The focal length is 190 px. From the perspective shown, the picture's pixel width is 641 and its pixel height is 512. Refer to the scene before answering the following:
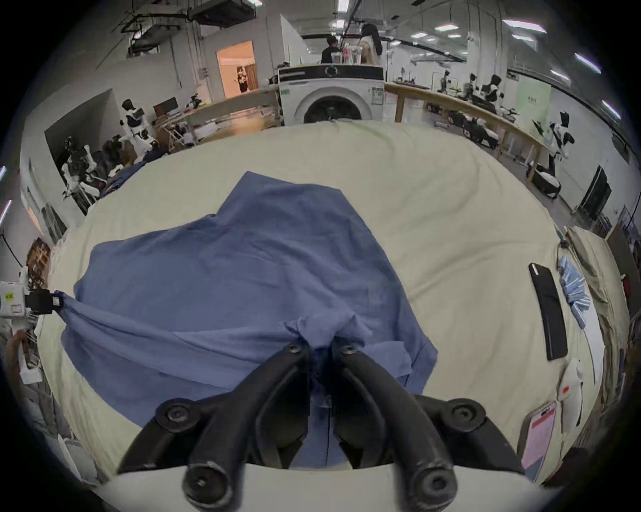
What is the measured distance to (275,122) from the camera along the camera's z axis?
3.941ft

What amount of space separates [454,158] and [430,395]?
55.9cm

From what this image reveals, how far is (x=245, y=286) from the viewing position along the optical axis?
0.192 m

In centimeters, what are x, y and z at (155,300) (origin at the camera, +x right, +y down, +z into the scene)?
(-21.7, 5.8, 18.3)

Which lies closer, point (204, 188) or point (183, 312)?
point (183, 312)

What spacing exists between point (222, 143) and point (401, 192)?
683mm

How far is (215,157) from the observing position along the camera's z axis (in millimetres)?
479

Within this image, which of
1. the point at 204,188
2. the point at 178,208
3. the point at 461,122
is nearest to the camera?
the point at 178,208

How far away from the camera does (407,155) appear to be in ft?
1.257

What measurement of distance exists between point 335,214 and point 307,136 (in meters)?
0.416

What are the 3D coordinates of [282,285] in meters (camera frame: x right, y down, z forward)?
(-0.038, 0.030, 0.188)

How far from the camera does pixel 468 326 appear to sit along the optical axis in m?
0.153

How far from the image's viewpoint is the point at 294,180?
327mm

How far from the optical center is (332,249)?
0.210 meters

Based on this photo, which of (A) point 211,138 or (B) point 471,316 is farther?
(A) point 211,138

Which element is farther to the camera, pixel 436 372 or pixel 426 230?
pixel 426 230

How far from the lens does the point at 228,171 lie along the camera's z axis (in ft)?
1.285

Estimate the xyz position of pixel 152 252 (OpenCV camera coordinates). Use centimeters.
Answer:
(-27.3, -0.6, 23.0)

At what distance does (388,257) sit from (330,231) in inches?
2.94

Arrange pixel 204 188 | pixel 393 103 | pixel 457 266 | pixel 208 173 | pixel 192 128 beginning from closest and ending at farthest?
pixel 457 266 → pixel 204 188 → pixel 208 173 → pixel 393 103 → pixel 192 128

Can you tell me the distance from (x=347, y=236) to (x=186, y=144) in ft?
13.570

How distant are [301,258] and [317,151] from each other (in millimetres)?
324

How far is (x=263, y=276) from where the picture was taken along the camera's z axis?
196mm
